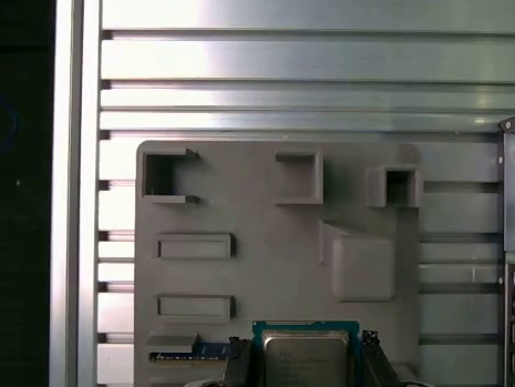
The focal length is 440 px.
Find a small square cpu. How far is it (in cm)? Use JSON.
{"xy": [308, 376], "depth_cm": 14.5}
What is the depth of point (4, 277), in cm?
117.3
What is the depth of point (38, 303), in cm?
117.2
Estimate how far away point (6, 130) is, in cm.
118.2
